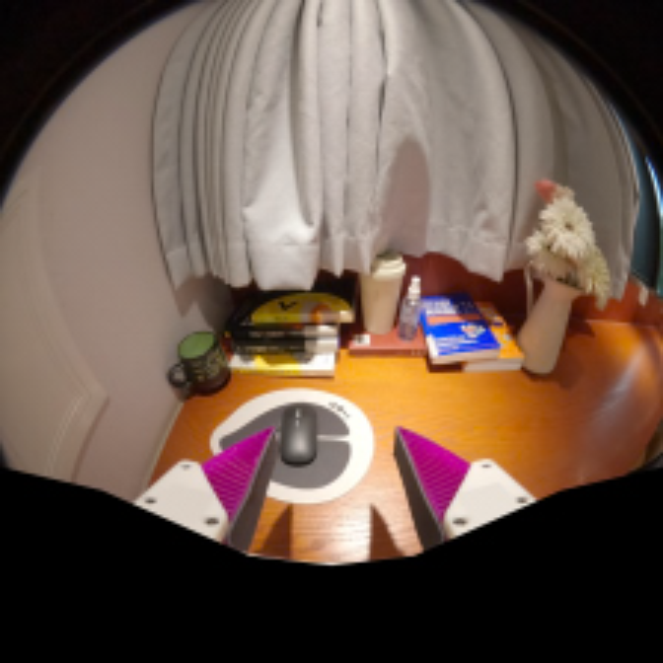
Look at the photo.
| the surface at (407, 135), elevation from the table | 41 cm |
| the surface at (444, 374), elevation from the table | 0 cm |
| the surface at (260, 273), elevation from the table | 22 cm |
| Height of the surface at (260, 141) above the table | 41 cm |
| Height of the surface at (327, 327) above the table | 7 cm |
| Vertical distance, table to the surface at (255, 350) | 3 cm |
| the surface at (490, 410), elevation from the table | 0 cm |
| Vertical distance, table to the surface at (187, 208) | 33 cm |
